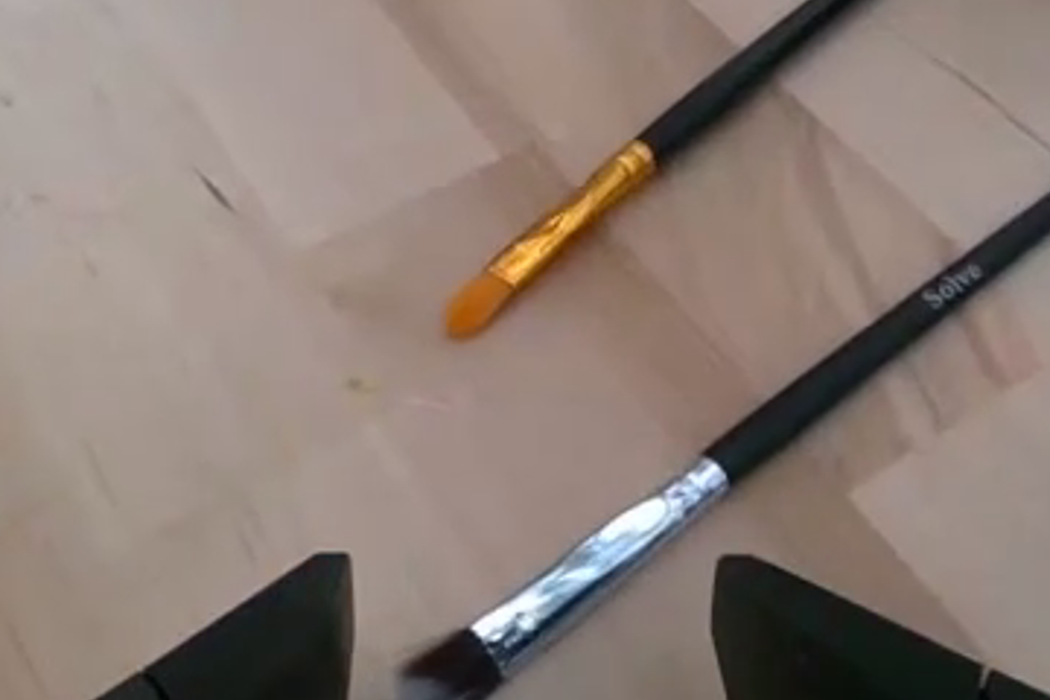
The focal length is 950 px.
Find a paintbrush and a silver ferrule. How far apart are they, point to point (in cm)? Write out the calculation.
Paintbrush: at (456, 675), depth ≈ 12.1 cm
Silver ferrule: at (546, 608), depth ≈ 12.5 cm
Gap in the image plane ≈ 1.4 cm
Depth gap = 12.5 - 12.1 = 0.4 cm
Total distance = sqrt(gap in the image plane^2 + depth gap^2) = sqrt(1.4^2 + 0.4^2) = 1.5 cm
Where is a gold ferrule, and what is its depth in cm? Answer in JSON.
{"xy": [625, 170], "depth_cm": 15.5}
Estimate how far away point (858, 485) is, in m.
0.134
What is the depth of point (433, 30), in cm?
17.7
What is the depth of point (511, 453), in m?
0.137
